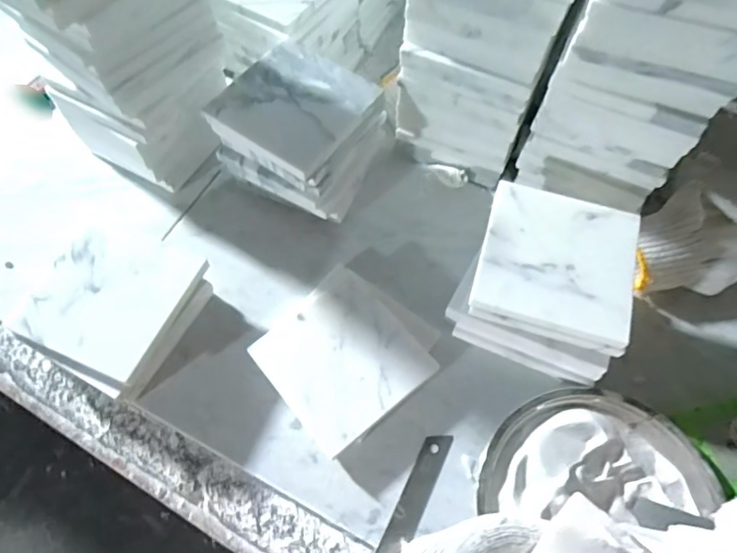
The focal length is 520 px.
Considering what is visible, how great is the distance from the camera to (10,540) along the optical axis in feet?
3.223

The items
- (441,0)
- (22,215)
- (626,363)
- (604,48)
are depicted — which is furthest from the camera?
(22,215)

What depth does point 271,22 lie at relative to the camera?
0.435m

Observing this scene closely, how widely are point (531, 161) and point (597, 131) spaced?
0.205 ft

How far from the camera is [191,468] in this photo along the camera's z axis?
1.220 ft

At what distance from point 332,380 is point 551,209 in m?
0.196

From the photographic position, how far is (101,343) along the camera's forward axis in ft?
1.156

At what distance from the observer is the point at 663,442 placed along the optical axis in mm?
344

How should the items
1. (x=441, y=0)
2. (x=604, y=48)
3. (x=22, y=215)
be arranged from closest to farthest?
(x=604, y=48) → (x=441, y=0) → (x=22, y=215)

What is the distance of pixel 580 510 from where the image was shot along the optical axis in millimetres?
268

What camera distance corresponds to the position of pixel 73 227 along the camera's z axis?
0.433 m

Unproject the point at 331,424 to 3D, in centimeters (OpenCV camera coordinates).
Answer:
(-2.6, 10.2, 36.1)

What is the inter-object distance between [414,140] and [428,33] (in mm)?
110

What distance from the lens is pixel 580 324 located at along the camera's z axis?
333 mm

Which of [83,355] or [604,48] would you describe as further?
[83,355]

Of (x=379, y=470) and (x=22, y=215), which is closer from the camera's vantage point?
(x=379, y=470)

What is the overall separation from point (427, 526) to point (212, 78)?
0.370m

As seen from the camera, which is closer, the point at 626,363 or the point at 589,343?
the point at 589,343

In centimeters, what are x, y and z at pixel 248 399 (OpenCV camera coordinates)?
(-8.9, 9.1, 38.6)

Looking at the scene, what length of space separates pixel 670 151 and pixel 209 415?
1.218ft

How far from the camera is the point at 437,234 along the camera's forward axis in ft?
1.471

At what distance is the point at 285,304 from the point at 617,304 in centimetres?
24.1

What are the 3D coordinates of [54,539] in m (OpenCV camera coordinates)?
(-0.600, 0.501, 1.000)
